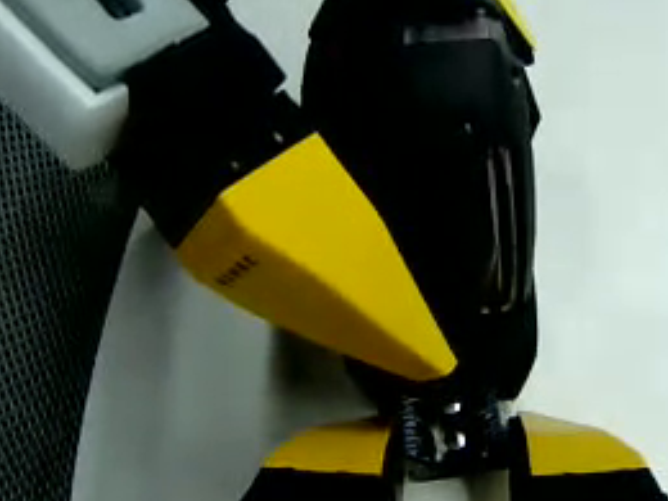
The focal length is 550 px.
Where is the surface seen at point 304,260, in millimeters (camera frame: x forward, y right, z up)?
(79, -4, -2)

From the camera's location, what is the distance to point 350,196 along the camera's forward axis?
83mm

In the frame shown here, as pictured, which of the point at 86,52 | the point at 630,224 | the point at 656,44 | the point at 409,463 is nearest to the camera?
the point at 86,52

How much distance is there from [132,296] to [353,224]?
0.123m

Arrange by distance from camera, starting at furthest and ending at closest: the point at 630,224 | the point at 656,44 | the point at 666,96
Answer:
the point at 656,44, the point at 666,96, the point at 630,224

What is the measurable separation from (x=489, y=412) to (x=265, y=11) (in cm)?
25.0

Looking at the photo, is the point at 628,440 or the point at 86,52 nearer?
the point at 86,52

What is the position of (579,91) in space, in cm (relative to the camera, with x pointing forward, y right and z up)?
(19.4, 9.6, 6.2)

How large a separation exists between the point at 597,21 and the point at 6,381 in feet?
0.949

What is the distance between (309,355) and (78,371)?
93 mm

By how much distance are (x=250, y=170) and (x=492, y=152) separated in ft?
0.129

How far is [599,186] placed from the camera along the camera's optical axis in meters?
0.164

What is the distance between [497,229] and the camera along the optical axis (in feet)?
0.296

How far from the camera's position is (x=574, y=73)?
20.1cm

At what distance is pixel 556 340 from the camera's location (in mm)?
137

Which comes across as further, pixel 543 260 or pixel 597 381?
pixel 543 260

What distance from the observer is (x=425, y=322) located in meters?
0.089

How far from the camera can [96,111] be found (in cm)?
6.9

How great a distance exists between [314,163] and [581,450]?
0.222 feet

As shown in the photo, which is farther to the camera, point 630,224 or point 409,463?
point 630,224

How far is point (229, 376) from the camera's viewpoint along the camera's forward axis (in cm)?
15.4

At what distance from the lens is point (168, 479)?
0.454ft

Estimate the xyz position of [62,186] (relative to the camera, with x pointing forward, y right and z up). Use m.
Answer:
(0.197, -0.108, 0.021)
